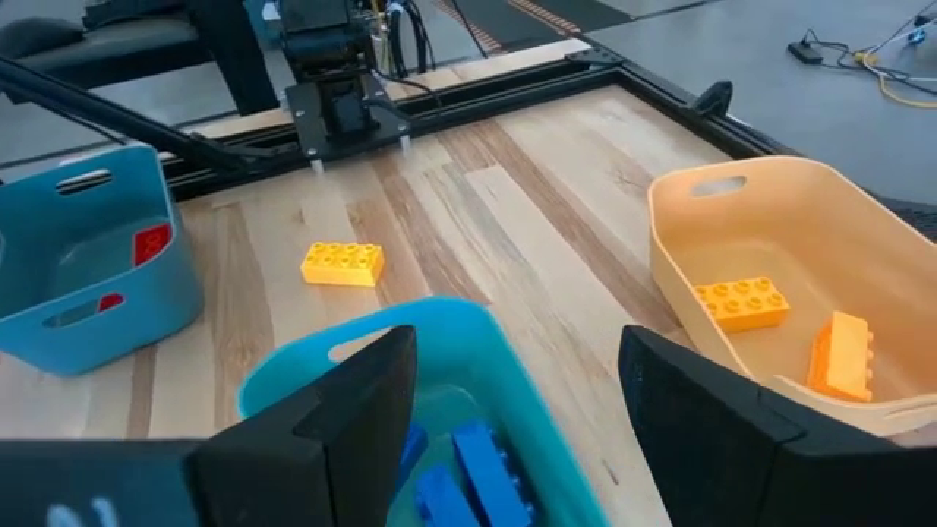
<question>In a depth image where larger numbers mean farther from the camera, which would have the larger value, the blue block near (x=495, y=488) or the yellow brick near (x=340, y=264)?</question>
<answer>the yellow brick</answer>
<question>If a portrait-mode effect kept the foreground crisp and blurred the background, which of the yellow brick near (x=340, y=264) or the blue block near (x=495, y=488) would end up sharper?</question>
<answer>the blue block</answer>
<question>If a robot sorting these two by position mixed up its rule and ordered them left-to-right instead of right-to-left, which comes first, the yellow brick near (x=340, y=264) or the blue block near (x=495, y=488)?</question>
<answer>the yellow brick</answer>
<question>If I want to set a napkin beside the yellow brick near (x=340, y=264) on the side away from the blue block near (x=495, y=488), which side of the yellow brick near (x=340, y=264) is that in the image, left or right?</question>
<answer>left</answer>
